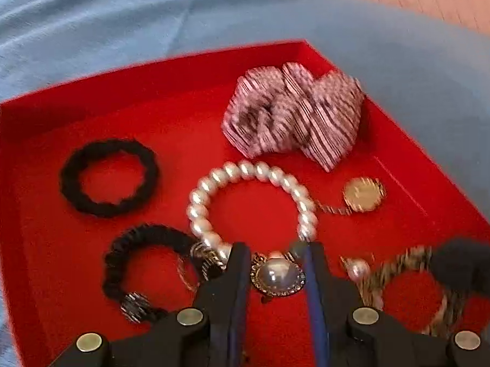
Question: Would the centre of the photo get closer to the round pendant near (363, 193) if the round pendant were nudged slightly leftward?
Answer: yes

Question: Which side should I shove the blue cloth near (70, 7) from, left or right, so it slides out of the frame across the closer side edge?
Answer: right

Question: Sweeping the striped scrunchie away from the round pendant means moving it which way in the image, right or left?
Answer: left

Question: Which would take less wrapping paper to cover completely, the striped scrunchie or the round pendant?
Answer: the round pendant

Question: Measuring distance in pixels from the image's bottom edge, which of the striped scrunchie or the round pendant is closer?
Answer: the round pendant

